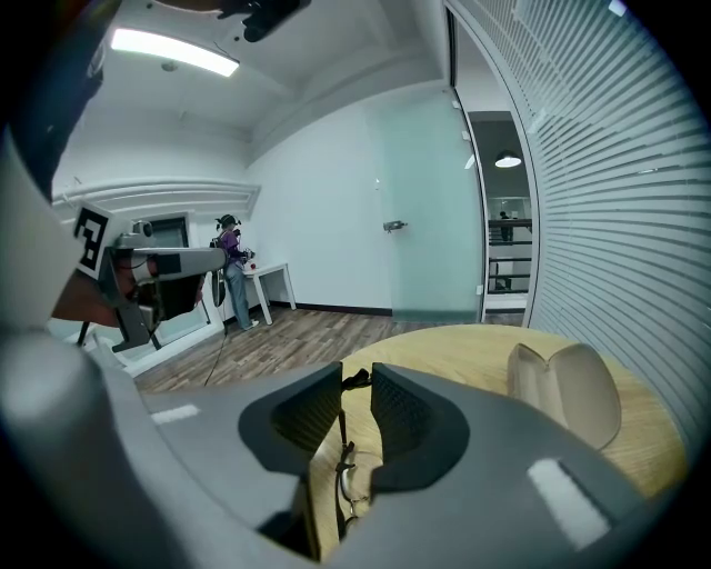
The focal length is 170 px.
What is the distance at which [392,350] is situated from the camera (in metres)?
0.317

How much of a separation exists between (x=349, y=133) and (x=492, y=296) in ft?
7.773

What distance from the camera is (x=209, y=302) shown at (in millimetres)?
2009

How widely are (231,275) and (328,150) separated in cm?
191.3

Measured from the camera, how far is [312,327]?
6.201 ft

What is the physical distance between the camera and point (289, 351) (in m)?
1.472

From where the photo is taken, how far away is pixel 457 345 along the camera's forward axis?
290 mm

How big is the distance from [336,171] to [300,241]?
3.288 feet

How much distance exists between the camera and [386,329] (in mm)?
1645

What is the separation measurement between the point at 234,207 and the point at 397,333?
3.119 meters

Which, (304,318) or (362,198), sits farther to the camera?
(304,318)

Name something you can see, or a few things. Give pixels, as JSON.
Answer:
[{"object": "glasses", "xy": [347, 480]}]

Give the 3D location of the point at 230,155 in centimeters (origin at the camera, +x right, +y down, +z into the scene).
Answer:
(-216.4, -214.4, 204.8)

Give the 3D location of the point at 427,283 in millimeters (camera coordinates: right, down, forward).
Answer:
(674, 25, 1585)

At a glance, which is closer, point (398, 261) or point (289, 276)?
point (398, 261)

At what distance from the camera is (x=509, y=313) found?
1426 mm

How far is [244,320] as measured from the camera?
6.488 ft
